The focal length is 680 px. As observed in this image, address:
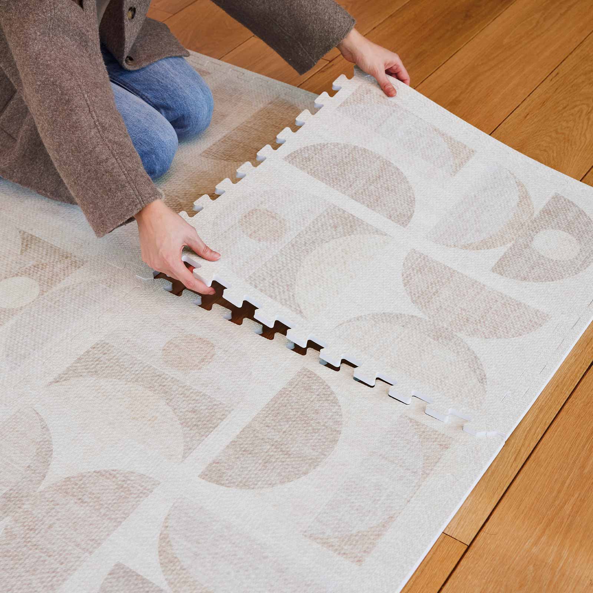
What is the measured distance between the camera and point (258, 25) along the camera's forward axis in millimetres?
1283

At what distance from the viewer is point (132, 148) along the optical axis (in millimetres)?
933

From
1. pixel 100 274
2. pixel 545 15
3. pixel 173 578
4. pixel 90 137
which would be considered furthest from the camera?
pixel 545 15

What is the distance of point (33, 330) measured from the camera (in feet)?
3.24

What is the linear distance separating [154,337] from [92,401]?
0.42ft

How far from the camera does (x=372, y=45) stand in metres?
1.29

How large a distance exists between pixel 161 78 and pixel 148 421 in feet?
2.30

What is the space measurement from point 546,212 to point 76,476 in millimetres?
848

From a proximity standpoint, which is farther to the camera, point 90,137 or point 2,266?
point 2,266

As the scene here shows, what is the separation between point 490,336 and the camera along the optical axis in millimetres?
966

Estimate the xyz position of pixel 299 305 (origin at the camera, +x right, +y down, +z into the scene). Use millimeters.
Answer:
(4, 13, 983)

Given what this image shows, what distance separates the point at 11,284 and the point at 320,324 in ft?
1.60

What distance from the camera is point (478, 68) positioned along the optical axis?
1549mm

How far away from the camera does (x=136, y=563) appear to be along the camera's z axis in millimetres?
748

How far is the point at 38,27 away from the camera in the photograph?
902 mm

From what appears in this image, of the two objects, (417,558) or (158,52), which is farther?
(158,52)

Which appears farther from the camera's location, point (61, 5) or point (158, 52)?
point (158, 52)

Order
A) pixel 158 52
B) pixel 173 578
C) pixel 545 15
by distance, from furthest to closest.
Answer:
pixel 545 15, pixel 158 52, pixel 173 578

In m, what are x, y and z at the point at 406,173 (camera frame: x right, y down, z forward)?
(0.19, -0.22, 1.19)

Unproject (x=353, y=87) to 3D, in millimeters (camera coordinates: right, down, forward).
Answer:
(110, -403, 1308)

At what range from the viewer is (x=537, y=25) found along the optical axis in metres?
1.69

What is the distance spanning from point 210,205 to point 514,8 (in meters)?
1.12

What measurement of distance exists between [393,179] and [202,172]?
358mm
